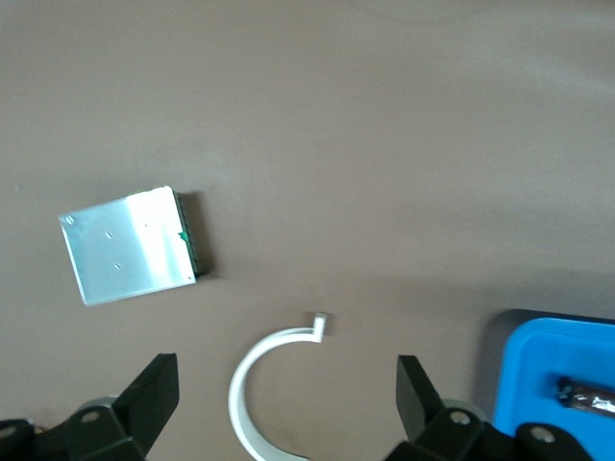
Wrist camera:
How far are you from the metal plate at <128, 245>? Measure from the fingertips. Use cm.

~28.2 centimeters

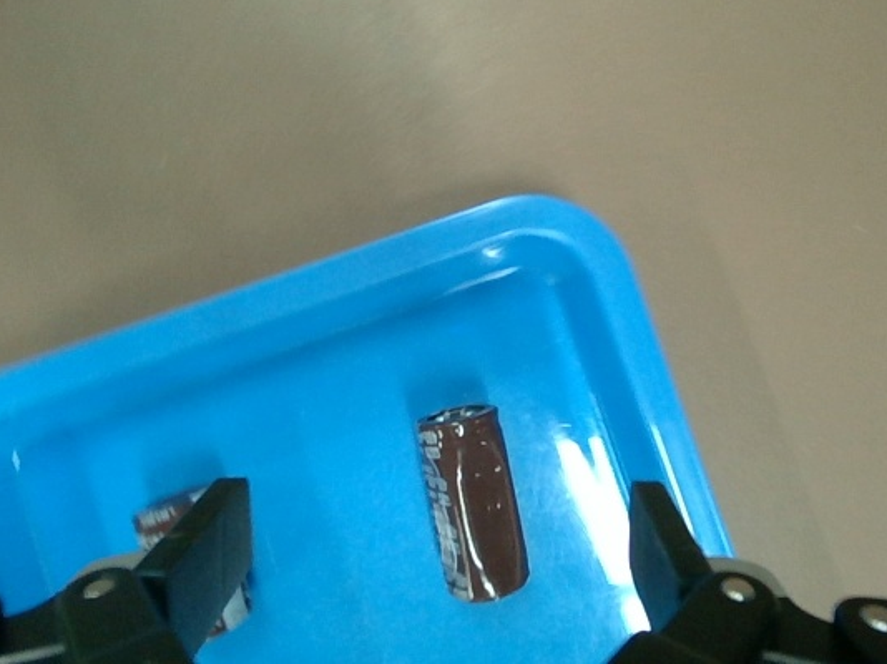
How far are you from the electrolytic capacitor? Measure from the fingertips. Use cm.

~5.6 centimeters

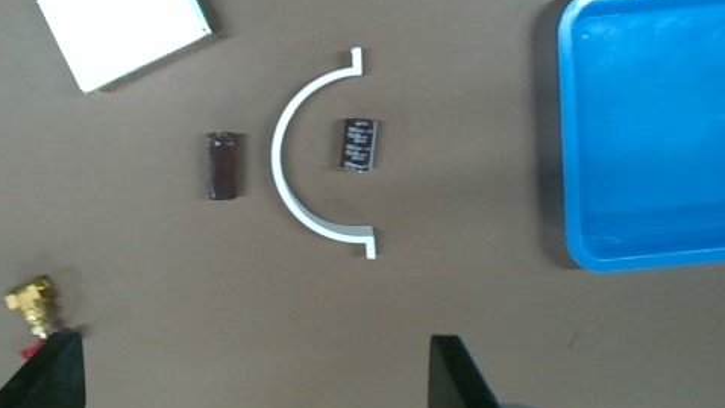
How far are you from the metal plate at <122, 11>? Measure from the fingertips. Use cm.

~42.1 centimeters

